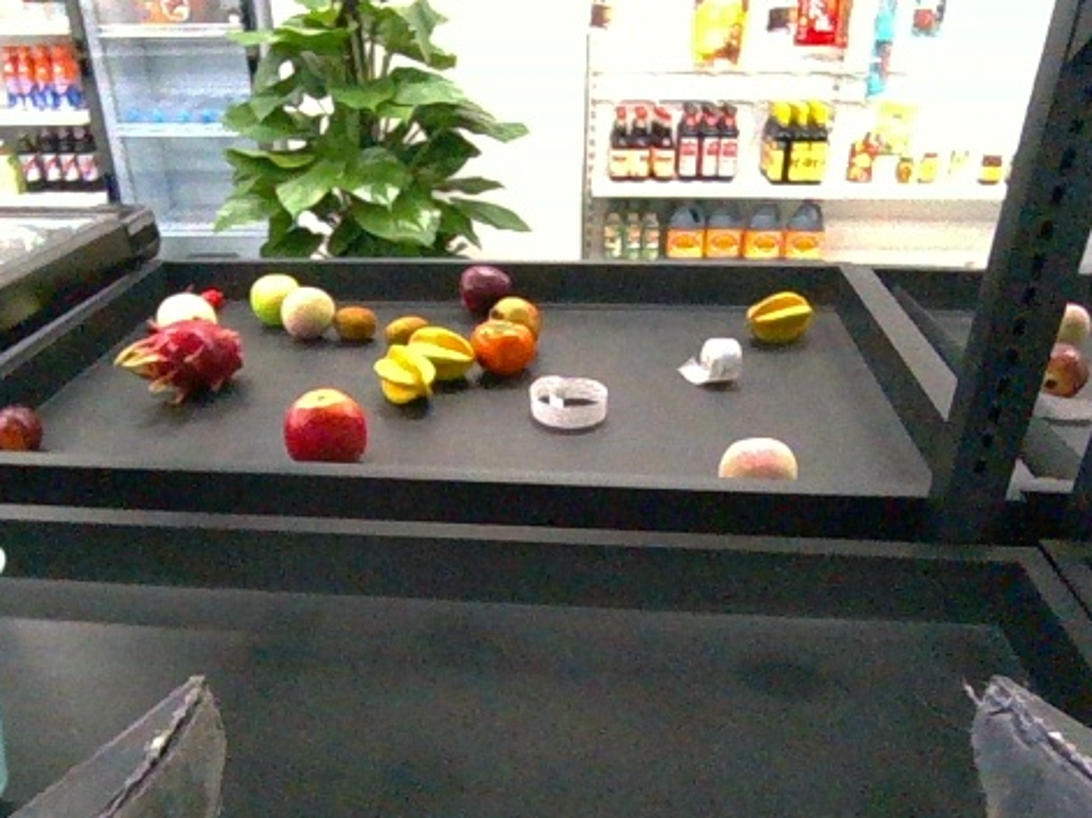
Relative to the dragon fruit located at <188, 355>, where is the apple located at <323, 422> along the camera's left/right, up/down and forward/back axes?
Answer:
right 213 millimetres, down 103 millimetres and back 167 millimetres
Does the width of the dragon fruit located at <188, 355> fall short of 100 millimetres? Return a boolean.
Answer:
false
